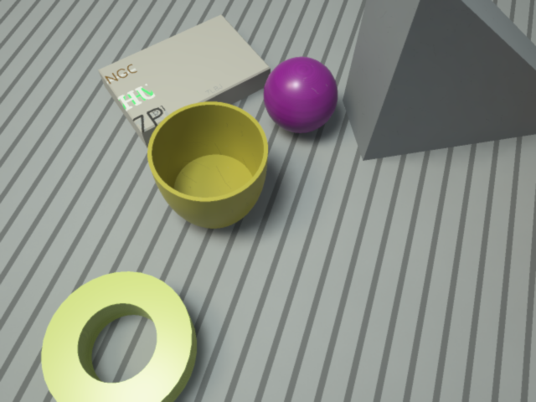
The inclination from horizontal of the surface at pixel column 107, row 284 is 0 deg.
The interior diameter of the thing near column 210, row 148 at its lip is 5 centimeters.
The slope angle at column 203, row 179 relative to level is 0 deg.
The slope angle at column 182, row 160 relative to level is 74 deg.
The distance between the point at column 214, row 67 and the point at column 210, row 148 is 5 centimeters.
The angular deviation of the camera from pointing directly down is 28 deg.
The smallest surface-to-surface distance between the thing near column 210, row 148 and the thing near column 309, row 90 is 2 centimeters.
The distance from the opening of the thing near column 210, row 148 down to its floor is 4 centimeters.
